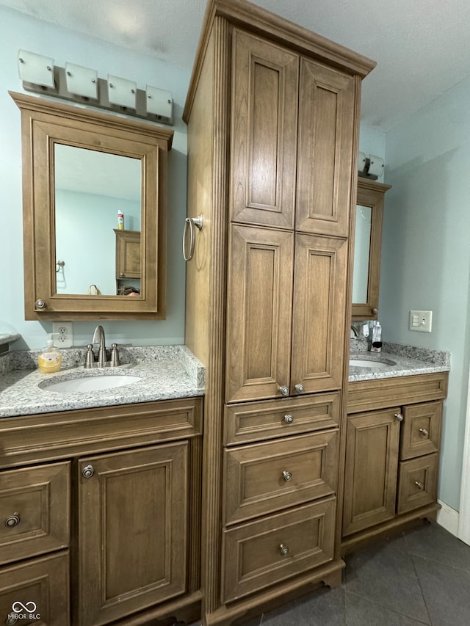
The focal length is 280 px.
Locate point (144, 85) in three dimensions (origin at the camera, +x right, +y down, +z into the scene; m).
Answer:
(-0.49, -1.23, 1.49)

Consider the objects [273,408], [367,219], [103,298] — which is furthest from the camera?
[367,219]

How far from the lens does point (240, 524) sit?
3.66 feet

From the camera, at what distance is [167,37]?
1.39 meters

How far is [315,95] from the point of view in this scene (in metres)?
1.14

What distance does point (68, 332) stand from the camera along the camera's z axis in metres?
1.42

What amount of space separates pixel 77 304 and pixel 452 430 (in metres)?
2.26

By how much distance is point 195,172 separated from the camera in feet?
4.45

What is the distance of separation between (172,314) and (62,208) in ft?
2.45

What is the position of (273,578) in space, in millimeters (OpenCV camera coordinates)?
(165, 1136, 1185)

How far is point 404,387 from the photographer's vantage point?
1.54 metres

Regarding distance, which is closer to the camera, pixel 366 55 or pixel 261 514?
pixel 261 514

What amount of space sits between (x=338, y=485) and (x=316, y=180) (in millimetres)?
1382

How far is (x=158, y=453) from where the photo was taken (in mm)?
1061

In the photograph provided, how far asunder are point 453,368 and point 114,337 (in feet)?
6.59

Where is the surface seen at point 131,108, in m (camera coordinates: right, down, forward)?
(-0.53, -1.06, 1.43)

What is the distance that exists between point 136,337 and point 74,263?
0.49 m

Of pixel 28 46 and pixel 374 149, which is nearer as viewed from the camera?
pixel 28 46

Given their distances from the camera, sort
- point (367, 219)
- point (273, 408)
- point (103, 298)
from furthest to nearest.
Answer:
point (367, 219)
point (103, 298)
point (273, 408)

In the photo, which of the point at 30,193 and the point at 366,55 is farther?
the point at 366,55

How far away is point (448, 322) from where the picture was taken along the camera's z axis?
1.71 m

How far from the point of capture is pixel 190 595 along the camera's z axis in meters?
1.14

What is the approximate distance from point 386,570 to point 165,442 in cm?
136
